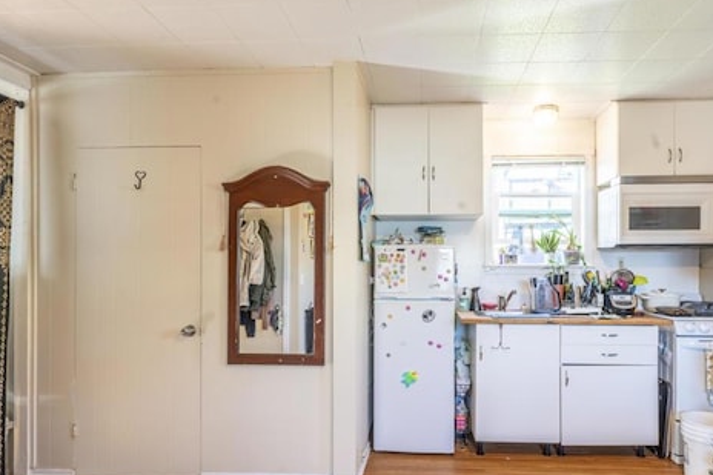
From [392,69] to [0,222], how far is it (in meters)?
2.38

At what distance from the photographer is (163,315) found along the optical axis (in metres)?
2.83

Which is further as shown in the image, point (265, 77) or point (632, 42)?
point (265, 77)

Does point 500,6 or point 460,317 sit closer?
point 500,6

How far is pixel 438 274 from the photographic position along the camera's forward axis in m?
3.11

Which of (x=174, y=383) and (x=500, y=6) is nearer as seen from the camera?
(x=500, y=6)

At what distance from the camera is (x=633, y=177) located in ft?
10.5

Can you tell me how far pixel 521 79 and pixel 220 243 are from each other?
2.11 metres

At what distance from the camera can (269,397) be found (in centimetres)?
272

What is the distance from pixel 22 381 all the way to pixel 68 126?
5.10ft

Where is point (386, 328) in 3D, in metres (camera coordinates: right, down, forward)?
(0.21, 0.62, 3.11)

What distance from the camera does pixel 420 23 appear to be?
229 centimetres

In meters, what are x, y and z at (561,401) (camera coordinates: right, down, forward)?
(1.38, 1.11, 2.96)

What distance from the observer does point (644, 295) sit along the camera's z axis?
11.1 ft

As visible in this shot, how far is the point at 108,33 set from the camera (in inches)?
98.0

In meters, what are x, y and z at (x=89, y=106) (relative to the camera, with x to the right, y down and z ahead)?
(-1.59, -0.77, 2.97)

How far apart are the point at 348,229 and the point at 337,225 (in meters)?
0.07

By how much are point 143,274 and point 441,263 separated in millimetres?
1869

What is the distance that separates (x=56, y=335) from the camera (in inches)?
114

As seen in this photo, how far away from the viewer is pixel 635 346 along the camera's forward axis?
2.93 meters

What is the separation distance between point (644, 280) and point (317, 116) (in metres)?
2.79
